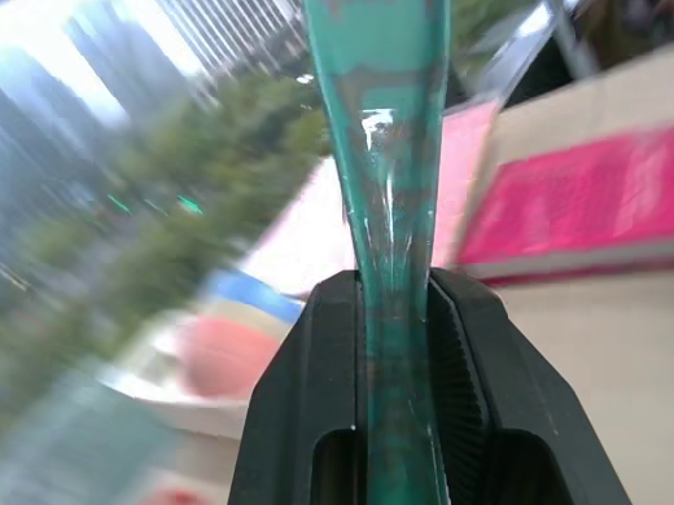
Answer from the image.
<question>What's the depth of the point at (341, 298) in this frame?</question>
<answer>around 8.2cm</answer>
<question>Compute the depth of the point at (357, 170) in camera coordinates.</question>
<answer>around 9.4cm</answer>
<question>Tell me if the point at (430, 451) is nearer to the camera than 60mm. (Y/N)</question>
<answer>N</answer>
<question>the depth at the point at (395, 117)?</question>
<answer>around 9.7cm</answer>
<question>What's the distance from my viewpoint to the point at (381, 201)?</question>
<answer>around 9.1cm</answer>
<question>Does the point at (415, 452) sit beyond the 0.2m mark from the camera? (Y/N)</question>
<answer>N</answer>
